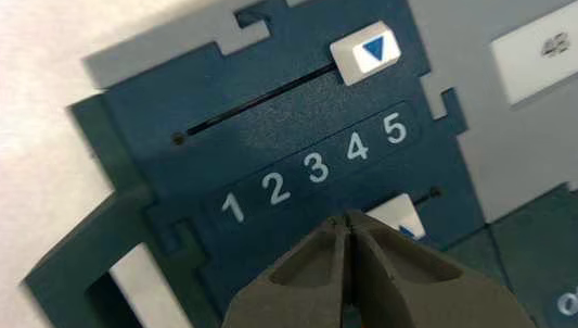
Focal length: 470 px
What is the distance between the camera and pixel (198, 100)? 5.7in.
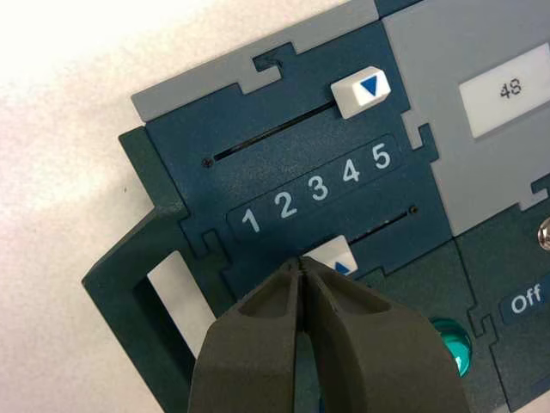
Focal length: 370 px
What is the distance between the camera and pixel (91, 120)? 8.2in.
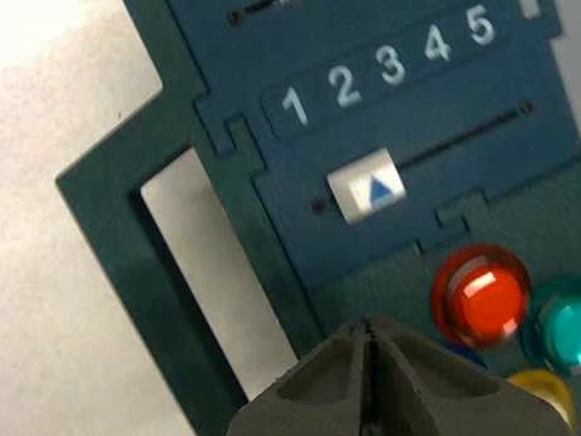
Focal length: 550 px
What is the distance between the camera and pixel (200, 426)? 6.4in.
